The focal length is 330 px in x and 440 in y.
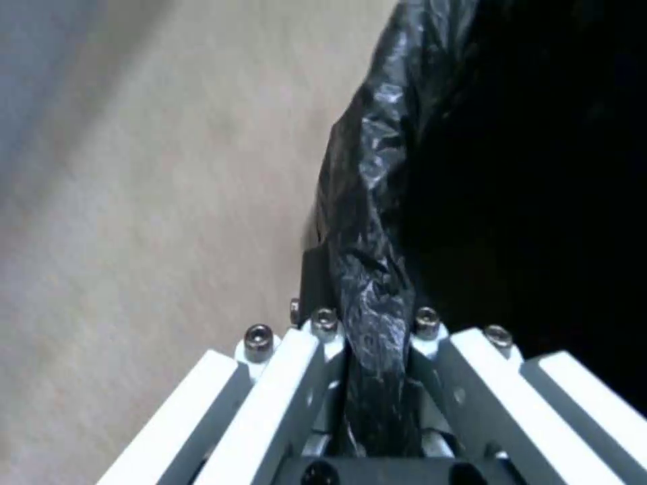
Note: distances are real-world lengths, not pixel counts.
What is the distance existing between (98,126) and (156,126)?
7.0 centimetres

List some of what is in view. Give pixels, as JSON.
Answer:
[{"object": "crinkly black bag", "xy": [377, 222]}]

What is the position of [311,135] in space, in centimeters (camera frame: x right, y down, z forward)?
(-1.6, -10.9, 45.1)

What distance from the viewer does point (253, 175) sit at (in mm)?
420

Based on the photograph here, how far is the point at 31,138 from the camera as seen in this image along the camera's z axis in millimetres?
394

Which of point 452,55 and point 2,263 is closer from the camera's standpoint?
point 452,55

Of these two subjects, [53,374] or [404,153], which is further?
[53,374]

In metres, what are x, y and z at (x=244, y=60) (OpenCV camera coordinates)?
(-0.116, -0.201, 0.485)

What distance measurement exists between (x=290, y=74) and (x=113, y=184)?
26.0 centimetres

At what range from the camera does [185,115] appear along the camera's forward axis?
0.441m

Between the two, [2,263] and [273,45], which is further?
[273,45]

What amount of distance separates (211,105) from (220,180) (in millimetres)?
95

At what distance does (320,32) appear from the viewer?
0.515 metres

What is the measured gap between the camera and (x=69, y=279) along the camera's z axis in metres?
0.356

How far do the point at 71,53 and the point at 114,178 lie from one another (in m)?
0.160

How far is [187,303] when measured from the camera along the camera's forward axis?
357 mm

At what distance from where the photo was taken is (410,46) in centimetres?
13.0

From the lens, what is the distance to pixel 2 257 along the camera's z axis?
0.355m
